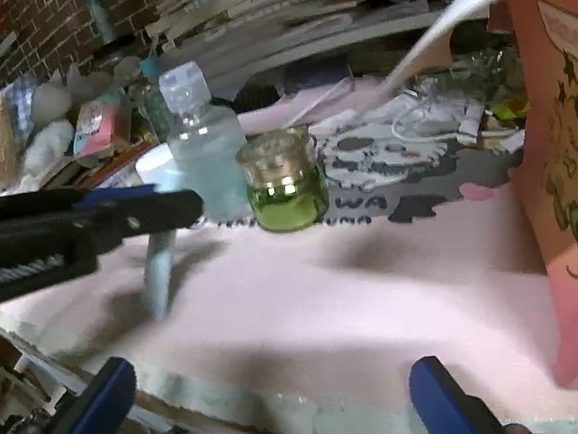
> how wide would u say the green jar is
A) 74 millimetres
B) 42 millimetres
B
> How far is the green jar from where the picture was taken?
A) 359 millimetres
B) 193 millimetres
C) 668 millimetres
B
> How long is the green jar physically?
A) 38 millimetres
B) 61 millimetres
B
